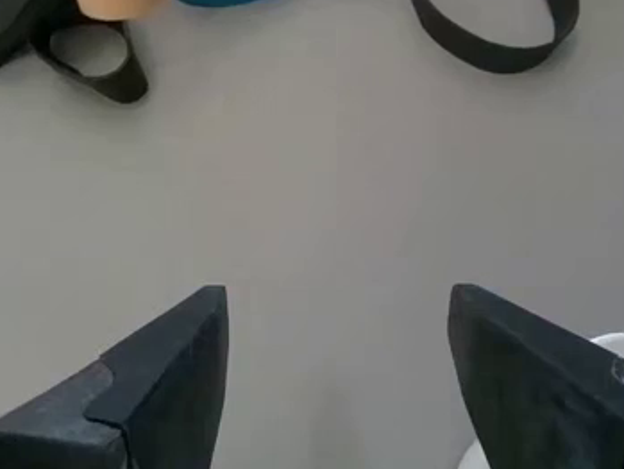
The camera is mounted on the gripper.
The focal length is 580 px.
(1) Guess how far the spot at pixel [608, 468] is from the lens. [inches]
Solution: Maybe 2.5 in.
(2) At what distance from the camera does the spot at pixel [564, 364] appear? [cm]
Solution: I'd say 7.4 cm.
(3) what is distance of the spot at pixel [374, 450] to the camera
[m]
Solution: About 0.173 m from the camera.
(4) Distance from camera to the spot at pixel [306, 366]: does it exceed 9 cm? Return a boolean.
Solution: true
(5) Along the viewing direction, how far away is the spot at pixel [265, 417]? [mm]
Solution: I'd say 176 mm.
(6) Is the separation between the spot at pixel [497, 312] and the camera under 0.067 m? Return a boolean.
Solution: false
